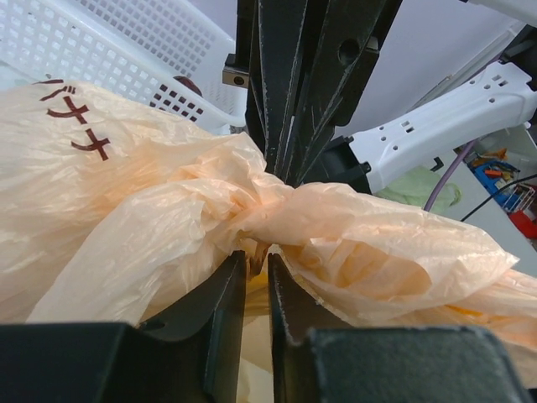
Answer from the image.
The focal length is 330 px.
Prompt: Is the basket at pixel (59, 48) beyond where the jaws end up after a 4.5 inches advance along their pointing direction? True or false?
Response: true

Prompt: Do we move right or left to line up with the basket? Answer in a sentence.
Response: To line up with the basket, the gripper must shift left.

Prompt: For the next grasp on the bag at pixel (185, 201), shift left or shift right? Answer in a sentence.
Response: Relative to my fingers, the bag at pixel (185, 201) is on my left.

